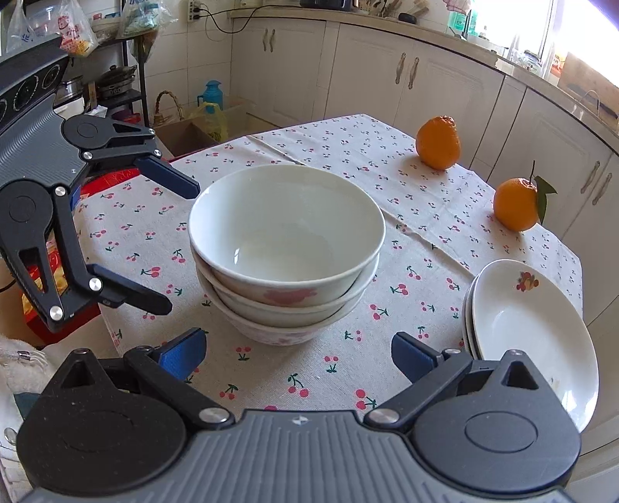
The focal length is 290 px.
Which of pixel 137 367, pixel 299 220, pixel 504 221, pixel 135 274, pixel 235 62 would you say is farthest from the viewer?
pixel 235 62

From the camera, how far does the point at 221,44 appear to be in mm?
1372

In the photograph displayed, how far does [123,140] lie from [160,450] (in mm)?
217

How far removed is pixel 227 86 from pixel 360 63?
3.439 feet

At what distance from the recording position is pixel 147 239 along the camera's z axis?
24.9cm

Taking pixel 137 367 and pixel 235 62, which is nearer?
pixel 137 367

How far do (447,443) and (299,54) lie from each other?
5.218ft

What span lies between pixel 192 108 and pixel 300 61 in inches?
30.76

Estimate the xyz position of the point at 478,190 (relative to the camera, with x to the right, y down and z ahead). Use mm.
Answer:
(309, -130, 418)

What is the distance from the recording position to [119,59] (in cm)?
102.0

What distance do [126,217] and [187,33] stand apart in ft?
5.474

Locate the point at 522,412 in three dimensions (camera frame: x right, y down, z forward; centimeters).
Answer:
(5.0, 3.3, 4.4)

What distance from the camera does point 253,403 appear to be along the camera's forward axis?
0.166m

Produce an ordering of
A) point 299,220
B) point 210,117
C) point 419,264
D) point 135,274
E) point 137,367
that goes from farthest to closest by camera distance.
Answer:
1. point 210,117
2. point 419,264
3. point 135,274
4. point 299,220
5. point 137,367

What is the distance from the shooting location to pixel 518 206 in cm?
32.0

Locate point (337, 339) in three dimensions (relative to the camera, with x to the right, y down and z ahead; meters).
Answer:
(0.028, 0.054, 0.206)

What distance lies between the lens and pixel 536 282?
227mm

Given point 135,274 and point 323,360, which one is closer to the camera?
point 323,360

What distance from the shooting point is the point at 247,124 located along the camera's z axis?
169.8 centimetres

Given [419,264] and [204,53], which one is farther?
[204,53]

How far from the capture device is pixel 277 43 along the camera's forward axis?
4.002ft

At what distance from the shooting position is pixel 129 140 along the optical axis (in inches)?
7.08

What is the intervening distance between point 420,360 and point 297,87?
61.31 inches
